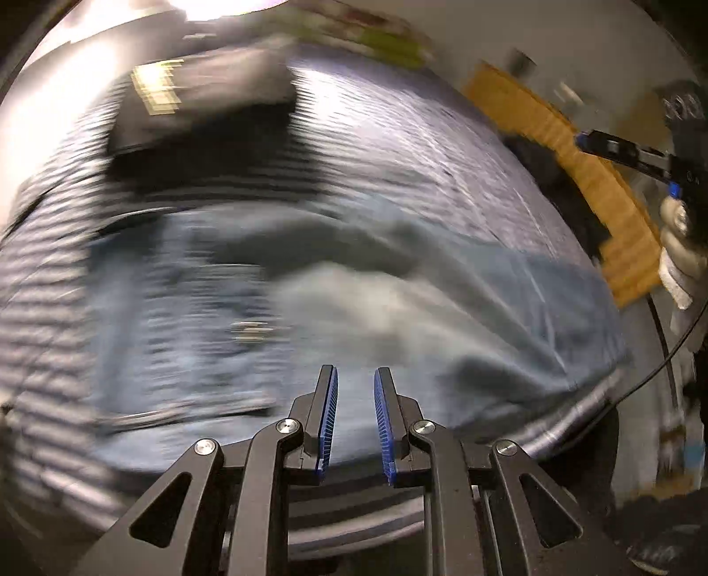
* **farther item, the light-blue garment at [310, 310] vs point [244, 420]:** light-blue garment at [310, 310]
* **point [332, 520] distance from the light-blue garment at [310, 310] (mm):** 161
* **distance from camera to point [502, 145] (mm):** 740
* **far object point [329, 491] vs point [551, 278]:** point [551, 278]
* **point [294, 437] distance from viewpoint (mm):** 72
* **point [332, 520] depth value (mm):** 148
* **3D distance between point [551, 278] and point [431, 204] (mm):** 262
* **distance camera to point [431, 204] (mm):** 373
